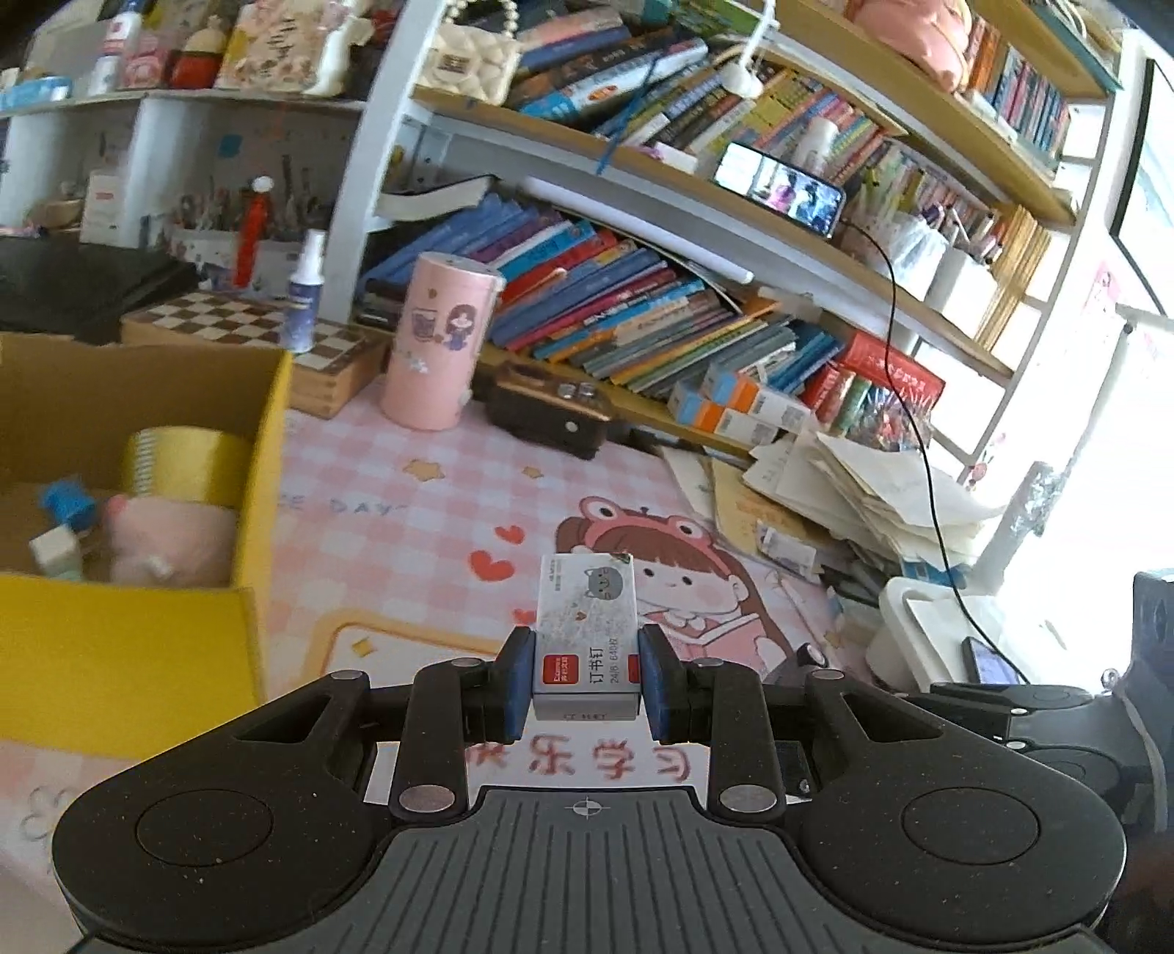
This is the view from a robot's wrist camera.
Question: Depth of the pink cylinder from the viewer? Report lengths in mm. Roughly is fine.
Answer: Looks like 442 mm.

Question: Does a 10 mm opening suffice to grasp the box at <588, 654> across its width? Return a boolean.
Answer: false

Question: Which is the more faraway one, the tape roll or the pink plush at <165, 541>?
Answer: the tape roll

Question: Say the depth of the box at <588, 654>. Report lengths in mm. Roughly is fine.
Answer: Around 122 mm.

